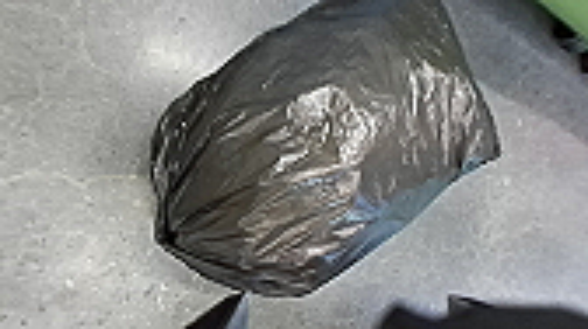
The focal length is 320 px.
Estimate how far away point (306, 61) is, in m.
0.242
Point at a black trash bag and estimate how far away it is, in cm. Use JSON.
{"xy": [313, 141], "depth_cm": 23.1}
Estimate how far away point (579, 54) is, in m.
0.817
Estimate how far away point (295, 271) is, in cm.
25.1
